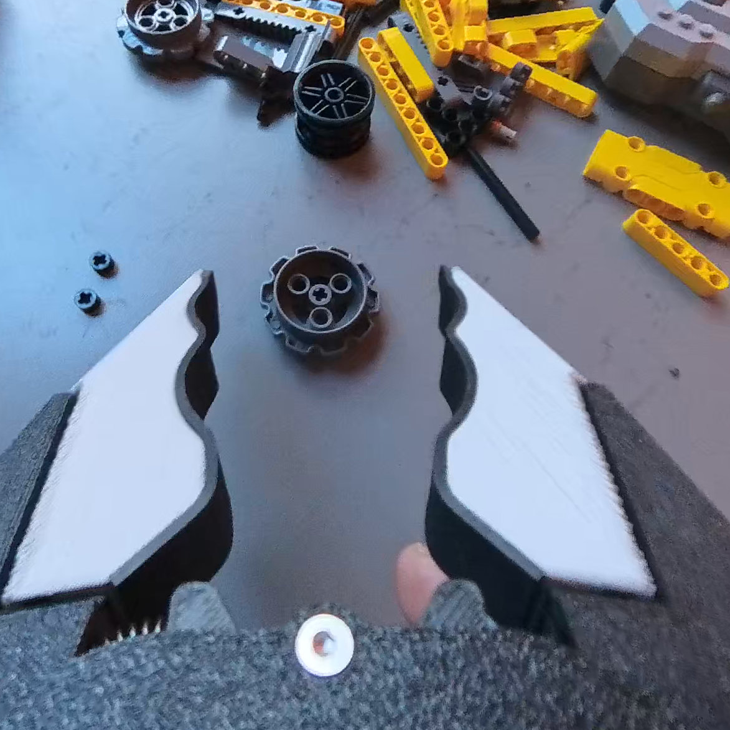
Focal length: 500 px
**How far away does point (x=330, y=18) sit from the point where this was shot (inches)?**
Point (x=330, y=18) sits about 8.0 inches away.

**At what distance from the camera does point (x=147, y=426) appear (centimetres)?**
Looks like 8.2 centimetres.

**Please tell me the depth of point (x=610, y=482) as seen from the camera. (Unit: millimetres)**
Depth: 79 millimetres.

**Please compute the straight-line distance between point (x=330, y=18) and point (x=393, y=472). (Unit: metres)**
0.190 metres

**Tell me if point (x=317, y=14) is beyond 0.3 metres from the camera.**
No.

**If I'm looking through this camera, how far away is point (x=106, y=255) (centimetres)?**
16.7 centimetres.

